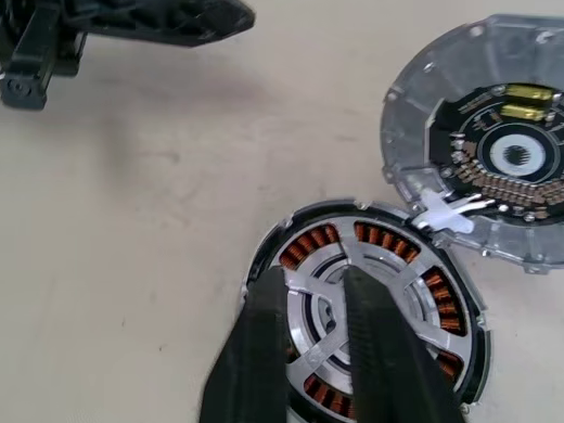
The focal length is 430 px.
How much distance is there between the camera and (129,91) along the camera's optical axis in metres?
0.22

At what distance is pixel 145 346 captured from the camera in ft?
0.52

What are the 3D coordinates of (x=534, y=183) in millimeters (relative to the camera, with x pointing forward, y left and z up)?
(128, -74, 8)

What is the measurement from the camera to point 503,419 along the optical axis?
154 mm

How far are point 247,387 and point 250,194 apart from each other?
0.14 m

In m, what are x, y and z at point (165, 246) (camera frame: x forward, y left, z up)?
(0.183, 0.050, -0.015)

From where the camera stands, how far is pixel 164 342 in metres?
0.16

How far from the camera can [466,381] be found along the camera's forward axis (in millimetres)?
132

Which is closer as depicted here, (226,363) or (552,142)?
(226,363)

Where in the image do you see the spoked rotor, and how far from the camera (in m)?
(320, 356), 0.115 m

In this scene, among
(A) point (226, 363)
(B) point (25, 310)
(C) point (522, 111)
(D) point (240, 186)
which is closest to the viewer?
(A) point (226, 363)

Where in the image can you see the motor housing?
[418, 328]

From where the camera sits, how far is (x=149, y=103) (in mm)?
222

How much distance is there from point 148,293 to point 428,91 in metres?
0.13

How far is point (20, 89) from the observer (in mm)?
141

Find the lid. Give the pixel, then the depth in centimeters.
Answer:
(509, 141), 12.5 centimeters

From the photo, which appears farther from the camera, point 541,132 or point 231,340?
point 541,132

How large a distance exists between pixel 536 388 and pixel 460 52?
12.9cm

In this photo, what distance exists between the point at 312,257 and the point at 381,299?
0.06 meters

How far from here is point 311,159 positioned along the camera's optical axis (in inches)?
8.40
